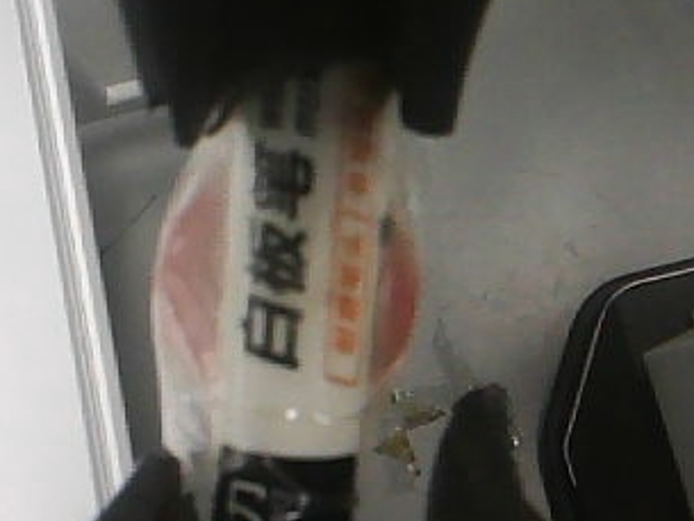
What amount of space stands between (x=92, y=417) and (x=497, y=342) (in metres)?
0.735

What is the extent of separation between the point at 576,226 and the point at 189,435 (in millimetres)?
1027

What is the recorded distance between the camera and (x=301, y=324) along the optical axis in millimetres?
120

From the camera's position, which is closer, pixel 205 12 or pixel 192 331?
pixel 205 12

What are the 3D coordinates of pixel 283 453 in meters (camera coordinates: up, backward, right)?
(-0.021, -0.119, -0.007)

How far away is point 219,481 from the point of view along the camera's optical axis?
119 mm

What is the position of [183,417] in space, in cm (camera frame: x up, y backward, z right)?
(-1.9, -13.1, -1.9)

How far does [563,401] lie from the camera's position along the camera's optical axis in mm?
1003

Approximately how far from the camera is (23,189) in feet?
1.339

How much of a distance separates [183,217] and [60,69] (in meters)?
0.327

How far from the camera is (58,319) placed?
400 millimetres

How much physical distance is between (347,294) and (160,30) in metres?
0.034

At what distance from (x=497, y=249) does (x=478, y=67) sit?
8.11 inches

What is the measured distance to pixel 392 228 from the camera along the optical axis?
4.93 inches

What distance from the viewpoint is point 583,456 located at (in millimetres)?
952

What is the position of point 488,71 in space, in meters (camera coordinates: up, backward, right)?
(0.199, -1.187, 0.149)

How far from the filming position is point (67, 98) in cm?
43.4

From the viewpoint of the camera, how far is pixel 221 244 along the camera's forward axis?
123mm

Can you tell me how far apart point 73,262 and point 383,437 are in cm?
70.3
